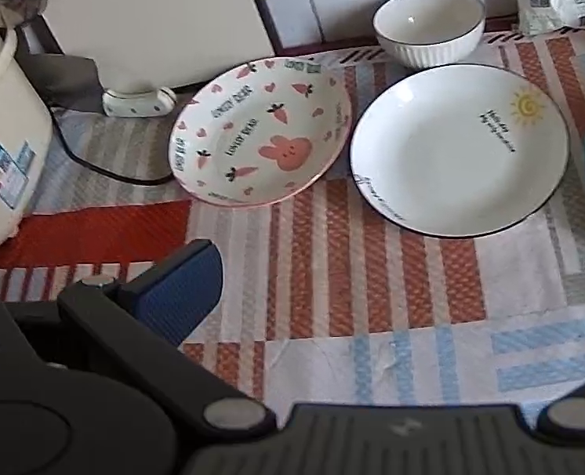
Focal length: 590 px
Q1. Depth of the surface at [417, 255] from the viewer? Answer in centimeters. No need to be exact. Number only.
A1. 51

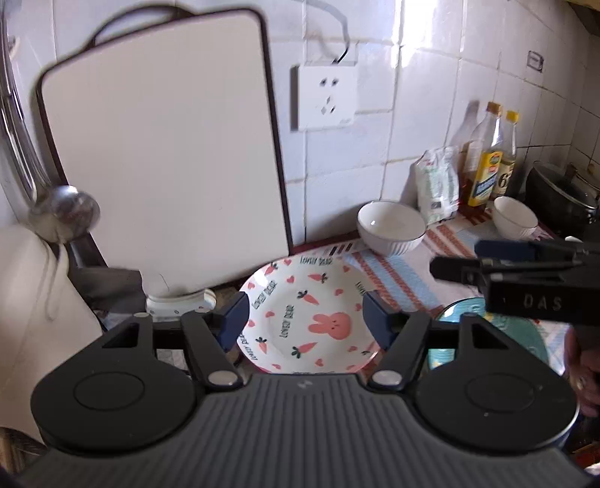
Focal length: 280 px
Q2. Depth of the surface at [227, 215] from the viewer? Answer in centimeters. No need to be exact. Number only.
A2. 35

